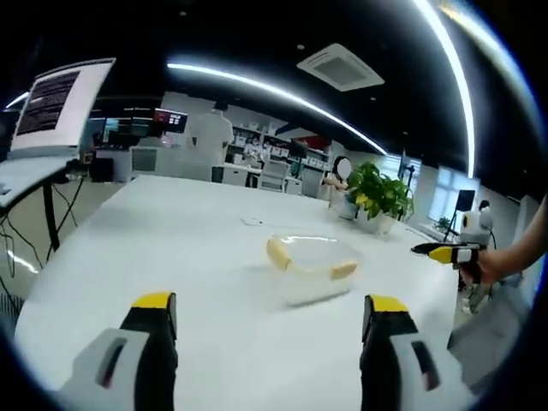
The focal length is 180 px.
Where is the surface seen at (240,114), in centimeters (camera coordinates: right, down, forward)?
(-94.0, -309.4, 501.7)

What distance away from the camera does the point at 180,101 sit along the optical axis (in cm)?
413.7

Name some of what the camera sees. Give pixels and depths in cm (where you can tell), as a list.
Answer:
- clear plastic food container [312, 265]
- white table [154, 248]: 28.6 cm
- yellow latches [278, 253]: 25.3 cm

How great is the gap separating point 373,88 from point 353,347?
332.9 cm

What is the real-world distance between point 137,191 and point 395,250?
1.066 m

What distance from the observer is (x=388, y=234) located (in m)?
0.863

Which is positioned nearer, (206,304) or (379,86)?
(206,304)

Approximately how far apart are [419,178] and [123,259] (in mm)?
6372

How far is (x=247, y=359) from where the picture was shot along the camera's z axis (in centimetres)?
14.4

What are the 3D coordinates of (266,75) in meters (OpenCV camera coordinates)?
(-0.069, -2.749, 2.860)

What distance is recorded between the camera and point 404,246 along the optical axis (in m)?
0.706

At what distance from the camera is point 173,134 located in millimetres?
2762

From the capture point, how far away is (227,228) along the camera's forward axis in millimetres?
469

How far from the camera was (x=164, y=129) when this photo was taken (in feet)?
7.879

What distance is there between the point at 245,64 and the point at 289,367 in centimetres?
379.9

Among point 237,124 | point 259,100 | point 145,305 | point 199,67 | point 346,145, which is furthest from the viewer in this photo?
point 346,145

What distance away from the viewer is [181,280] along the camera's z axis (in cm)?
23.6

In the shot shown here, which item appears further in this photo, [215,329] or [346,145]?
[346,145]
